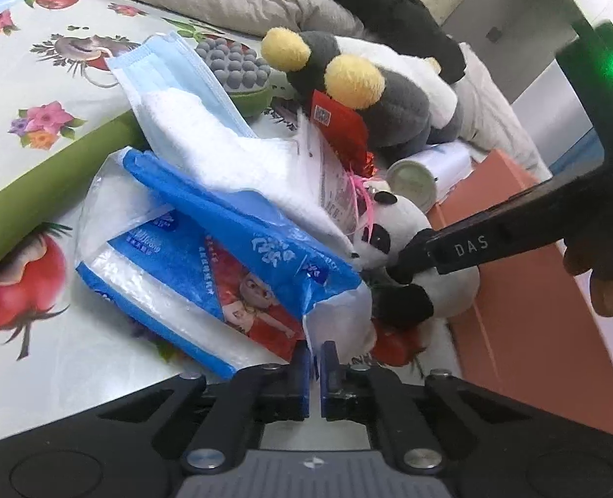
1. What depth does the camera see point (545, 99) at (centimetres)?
The depth is 167.6 centimetres.
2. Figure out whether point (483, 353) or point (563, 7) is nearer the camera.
Point (483, 353) is nearer the lens.
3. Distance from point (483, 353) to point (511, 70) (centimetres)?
The distance is about 212.4 centimetres.
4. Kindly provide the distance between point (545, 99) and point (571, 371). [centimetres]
Approximately 213.3 centimetres.
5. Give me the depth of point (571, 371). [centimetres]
19.3 centimetres or so.
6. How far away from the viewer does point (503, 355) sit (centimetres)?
Somewhere near 25.0 centimetres.
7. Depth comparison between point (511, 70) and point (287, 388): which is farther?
Point (511, 70).
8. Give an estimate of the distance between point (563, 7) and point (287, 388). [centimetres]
Straight line: 230.9 centimetres.
